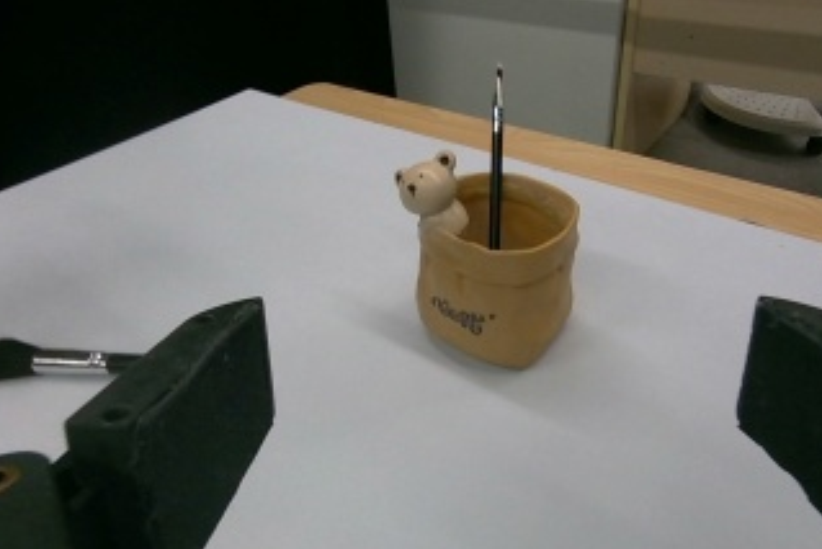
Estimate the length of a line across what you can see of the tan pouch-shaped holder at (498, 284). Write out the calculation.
Actual size ≈ 7.3 cm
Opposite edges: (422, 260), (570, 277)
Apparent size = √((570 − 422)² + (277 − 260)²) = 149 px
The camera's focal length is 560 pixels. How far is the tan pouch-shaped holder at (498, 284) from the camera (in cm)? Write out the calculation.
Distance = focal length × actual size / apparent size = 560 × 7.3 / 149 = 27.4 cm
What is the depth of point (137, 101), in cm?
110.2
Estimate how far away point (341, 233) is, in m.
0.404
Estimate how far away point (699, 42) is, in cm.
130.0
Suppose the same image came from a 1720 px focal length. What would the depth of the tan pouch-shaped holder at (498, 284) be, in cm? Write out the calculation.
Distance = focal length × actual size / apparent size = 1720 × 7.3 / 149 = 84.3 cm
